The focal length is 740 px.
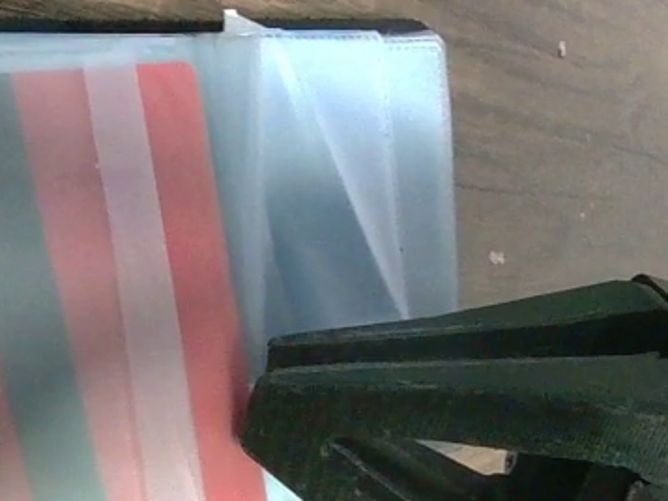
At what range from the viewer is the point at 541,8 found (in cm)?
23.4

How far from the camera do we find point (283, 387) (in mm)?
124

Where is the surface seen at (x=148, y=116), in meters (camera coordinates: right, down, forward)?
(-0.029, -0.021, 0.113)

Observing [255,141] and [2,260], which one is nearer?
[2,260]

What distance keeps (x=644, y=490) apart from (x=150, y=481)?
72 mm

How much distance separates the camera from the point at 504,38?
0.715ft

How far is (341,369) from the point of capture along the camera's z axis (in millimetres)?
126

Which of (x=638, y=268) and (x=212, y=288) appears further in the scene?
(x=638, y=268)

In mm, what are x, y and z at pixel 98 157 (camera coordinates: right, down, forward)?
(-35, -14, 106)

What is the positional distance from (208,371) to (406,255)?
0.058 meters

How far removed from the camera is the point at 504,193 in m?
0.222

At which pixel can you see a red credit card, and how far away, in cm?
(66, 286), 10.2 cm

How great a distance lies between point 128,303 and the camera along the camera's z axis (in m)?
0.111

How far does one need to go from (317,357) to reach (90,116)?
60mm

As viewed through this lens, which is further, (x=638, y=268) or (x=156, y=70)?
(x=638, y=268)

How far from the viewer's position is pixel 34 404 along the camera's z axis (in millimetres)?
98

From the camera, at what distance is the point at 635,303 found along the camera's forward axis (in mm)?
144

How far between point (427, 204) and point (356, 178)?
2.5 cm
